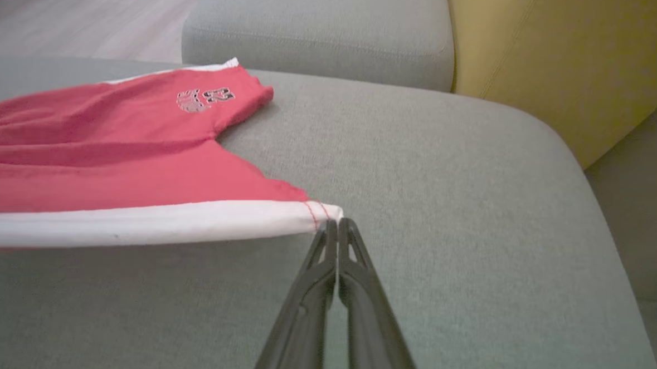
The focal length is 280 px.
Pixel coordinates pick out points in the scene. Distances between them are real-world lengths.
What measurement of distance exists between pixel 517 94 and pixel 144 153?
53.0 centimetres

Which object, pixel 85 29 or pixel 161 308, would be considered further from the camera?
pixel 85 29

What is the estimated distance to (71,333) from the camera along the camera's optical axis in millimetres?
191

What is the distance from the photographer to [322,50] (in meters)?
0.53

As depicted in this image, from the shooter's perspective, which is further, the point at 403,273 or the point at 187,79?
the point at 187,79

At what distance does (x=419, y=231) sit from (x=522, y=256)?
101 millimetres

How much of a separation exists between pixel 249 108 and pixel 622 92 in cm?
54.6

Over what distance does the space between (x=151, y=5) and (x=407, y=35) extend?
1.45 meters

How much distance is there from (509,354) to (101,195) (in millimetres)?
346

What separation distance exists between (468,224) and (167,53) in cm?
129.1

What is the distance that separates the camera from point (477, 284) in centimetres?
22.6

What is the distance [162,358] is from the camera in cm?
18.6

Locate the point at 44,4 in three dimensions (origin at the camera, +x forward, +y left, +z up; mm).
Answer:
(1406, 1460, 929)

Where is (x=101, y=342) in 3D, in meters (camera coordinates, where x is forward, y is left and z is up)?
(0.189, 0.166, -0.115)

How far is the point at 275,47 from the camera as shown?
1.776ft

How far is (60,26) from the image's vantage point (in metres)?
1.26

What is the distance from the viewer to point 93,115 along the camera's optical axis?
0.945 ft

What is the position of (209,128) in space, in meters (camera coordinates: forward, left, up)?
(0.292, 0.123, 0.058)

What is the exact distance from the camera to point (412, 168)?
0.30 m

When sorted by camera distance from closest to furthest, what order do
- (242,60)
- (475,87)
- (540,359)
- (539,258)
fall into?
1. (540,359)
2. (539,258)
3. (475,87)
4. (242,60)

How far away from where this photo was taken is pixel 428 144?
12.88 inches

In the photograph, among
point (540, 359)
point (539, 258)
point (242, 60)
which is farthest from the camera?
point (242, 60)

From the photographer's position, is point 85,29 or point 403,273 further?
point 85,29
